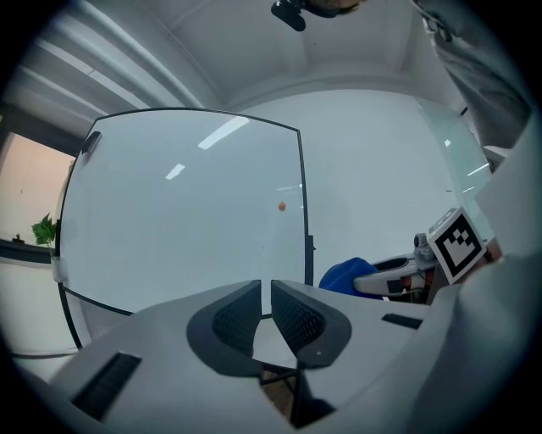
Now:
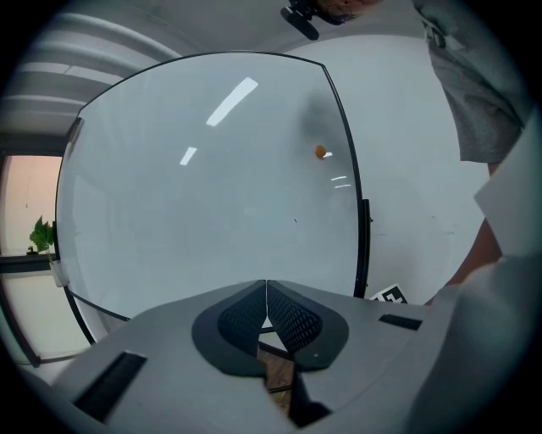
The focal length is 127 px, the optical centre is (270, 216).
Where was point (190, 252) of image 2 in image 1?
[195, 262]
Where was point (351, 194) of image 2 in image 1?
[301, 229]
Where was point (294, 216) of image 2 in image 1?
[261, 245]
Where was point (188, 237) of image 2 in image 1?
[195, 253]
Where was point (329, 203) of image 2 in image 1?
[284, 237]
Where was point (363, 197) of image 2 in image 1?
[309, 232]
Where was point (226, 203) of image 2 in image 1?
[221, 234]
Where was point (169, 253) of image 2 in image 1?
[180, 262]
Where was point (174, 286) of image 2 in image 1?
[179, 285]
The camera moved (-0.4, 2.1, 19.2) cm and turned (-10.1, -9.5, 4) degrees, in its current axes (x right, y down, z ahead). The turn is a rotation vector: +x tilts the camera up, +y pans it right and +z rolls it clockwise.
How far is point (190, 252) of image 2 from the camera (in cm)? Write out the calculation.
In image 1: (195, 262)
Lens distortion: too large to triangulate
Depth ≈ 23.6 cm
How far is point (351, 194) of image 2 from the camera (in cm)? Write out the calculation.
In image 1: (301, 229)
Lens distortion: too large to triangulate
Depth ≈ 30.4 cm
